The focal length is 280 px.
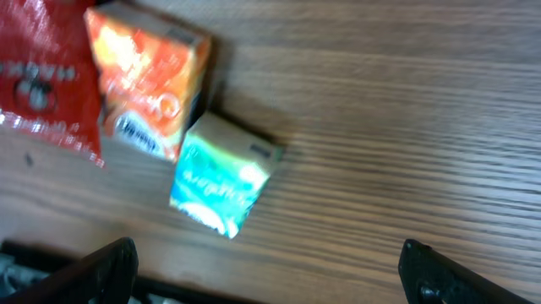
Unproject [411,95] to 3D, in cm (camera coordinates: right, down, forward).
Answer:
(7.0, -2.7, 13.3)

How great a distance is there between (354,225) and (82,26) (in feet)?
0.646

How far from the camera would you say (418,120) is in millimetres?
139

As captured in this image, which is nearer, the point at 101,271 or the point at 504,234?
the point at 101,271

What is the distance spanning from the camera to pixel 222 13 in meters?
0.135

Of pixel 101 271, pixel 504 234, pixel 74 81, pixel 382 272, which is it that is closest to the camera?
pixel 101 271

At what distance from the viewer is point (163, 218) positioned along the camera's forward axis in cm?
24.5

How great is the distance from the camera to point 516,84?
0.119 metres

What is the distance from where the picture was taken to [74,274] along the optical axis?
2.62 inches

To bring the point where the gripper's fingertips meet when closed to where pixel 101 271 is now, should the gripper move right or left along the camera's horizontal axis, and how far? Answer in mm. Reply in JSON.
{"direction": "left", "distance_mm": 46}

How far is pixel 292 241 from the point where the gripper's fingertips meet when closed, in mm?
129

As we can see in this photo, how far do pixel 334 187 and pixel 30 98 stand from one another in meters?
0.172

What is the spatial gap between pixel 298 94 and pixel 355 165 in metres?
0.055

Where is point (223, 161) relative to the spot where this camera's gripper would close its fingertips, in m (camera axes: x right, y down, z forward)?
(-0.024, -0.029, 0.057)

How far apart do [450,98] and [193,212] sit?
0.528 feet

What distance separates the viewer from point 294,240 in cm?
21.6

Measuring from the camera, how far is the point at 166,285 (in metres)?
0.319

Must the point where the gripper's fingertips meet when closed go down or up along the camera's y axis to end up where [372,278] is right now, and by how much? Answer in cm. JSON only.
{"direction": "down", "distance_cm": 6.7}

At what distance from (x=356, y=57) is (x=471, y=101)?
58 millimetres

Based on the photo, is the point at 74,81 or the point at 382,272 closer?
the point at 74,81

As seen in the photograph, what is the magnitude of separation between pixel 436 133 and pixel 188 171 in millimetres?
137

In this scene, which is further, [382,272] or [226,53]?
[382,272]

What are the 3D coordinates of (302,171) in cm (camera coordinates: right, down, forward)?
(2.2, 1.3, 17.6)

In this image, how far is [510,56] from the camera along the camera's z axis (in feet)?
0.376

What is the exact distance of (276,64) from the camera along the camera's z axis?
0.465ft

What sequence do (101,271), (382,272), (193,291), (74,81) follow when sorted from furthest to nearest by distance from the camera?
(193,291)
(382,272)
(74,81)
(101,271)

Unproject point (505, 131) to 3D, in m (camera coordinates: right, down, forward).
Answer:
(0.115, -0.010, 0.131)
